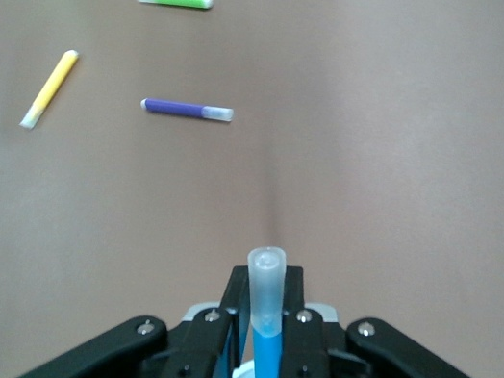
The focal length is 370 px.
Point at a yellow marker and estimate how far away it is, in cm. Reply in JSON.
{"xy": [54, 82], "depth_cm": 55.1}
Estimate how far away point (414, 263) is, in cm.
34.6
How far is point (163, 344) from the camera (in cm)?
10.9
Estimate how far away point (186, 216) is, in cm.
42.6
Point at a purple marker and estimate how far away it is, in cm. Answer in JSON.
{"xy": [175, 108], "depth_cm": 47.2}
